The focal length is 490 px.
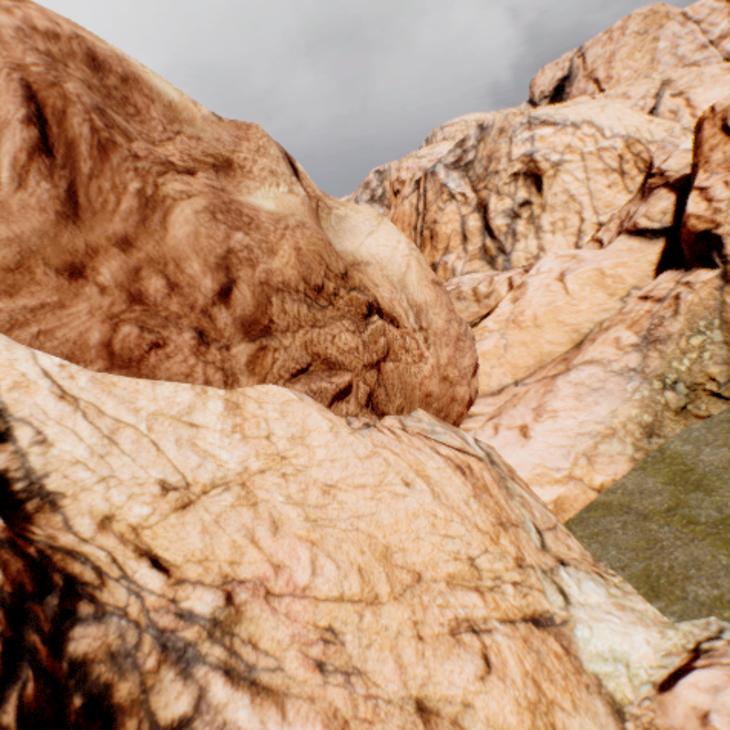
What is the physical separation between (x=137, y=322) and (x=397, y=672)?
6.05 m

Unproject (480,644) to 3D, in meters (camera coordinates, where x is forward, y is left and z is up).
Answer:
(6.60, -1.48, -3.50)

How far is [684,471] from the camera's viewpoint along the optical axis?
11635mm

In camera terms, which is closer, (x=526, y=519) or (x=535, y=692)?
(x=535, y=692)

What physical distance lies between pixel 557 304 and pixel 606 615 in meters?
11.8

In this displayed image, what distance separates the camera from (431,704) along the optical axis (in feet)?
18.8

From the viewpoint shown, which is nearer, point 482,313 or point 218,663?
point 218,663

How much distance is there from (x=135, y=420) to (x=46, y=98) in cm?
523

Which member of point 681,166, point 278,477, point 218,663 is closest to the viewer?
point 218,663

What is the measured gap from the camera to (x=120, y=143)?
8457 mm

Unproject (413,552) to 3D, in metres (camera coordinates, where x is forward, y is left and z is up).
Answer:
(7.59, -0.73, -2.73)

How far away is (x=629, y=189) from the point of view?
27.4 m

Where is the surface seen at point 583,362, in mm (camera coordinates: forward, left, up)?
(14511, -6504, 135)

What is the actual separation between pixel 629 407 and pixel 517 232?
1902cm

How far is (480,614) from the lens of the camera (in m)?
7.08

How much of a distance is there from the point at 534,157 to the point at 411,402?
2328cm

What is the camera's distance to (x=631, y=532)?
10396 mm

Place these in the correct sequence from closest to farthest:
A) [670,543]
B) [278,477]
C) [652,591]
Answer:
[278,477] < [652,591] < [670,543]

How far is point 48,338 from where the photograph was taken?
23.5 ft

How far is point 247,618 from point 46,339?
15.7ft

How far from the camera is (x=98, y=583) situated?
498 centimetres

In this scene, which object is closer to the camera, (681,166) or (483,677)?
(483,677)

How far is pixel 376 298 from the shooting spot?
12660 millimetres
